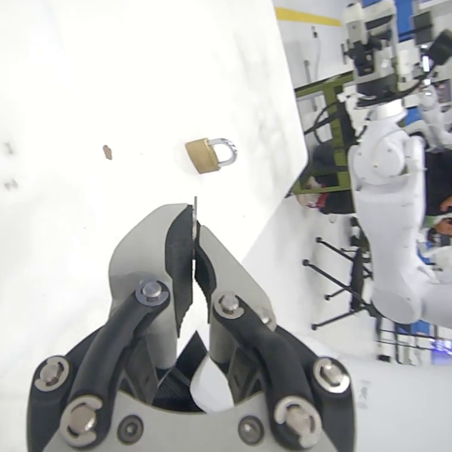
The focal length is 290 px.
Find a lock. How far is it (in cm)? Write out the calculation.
Location: (202, 153)
Edge pixels: (209, 139), (215, 170)
Apparent span = √((215 - 209)² + (170 - 139)²) = 32 px
Real span ≈ 4.0 cm
Distance = focal length · real span / apparent span = 290 · 4.0 / 32 = 36.2 cm
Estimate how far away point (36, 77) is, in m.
0.221
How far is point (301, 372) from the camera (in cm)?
7.1
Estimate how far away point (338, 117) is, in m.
1.598
